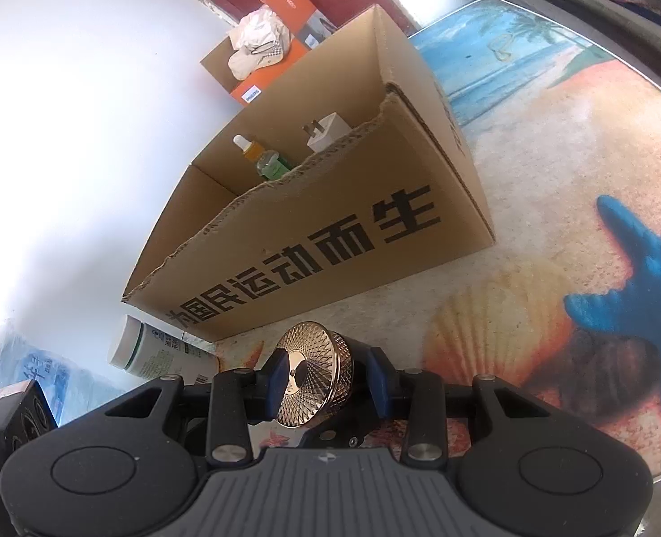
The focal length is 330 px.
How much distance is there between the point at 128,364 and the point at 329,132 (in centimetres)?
27.8

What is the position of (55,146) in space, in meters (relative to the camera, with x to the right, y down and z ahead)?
(-0.840, -0.381, 0.716)

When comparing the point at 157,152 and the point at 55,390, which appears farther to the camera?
the point at 157,152

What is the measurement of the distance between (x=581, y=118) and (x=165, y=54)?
5.150ft

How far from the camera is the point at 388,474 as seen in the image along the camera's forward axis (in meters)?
0.050

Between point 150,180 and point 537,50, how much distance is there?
1096 mm

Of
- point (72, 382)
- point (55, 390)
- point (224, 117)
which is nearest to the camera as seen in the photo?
point (55, 390)

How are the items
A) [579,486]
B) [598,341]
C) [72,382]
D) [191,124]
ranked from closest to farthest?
[579,486]
[598,341]
[72,382]
[191,124]

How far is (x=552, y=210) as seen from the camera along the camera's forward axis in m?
0.155

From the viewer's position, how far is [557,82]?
189 millimetres

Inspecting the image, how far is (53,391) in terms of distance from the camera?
16.69 inches

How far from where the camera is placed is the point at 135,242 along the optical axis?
0.885 m

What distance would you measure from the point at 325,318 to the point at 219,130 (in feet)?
4.180

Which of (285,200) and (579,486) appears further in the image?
(285,200)

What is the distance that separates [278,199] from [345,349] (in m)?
0.074

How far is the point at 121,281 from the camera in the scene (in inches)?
32.31

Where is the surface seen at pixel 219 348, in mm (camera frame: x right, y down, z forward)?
(-114, 82, 324)

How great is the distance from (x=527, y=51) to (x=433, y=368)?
0.301 meters

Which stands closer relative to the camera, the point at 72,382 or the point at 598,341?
the point at 598,341

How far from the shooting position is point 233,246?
0.188 meters

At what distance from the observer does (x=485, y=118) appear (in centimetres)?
22.7

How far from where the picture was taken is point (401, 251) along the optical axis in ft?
0.599

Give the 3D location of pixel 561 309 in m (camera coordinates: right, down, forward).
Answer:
(0.109, 0.018, 0.130)
